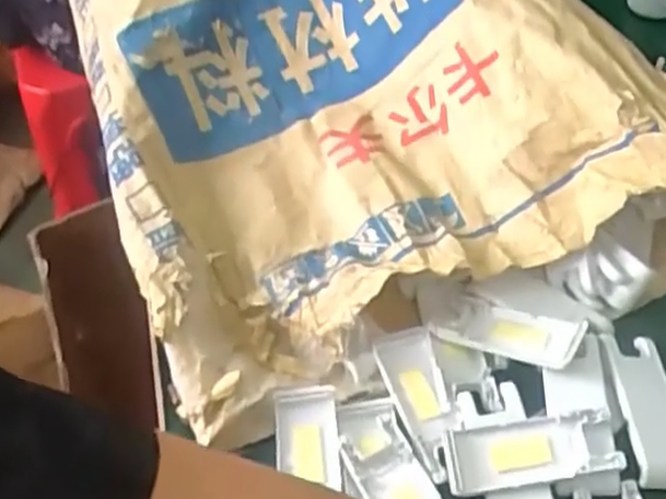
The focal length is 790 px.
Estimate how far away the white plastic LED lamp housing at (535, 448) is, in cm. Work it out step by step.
Edge pixels: (446, 467), (612, 440)
True size ~ 10.2 cm
Size in pixels = sqrt((612 - 446)**2 + (467 - 440)**2) = 168 px
Distance = focal length * true size / size in pixels = 790 * 10.2 / 168 = 48.0 cm
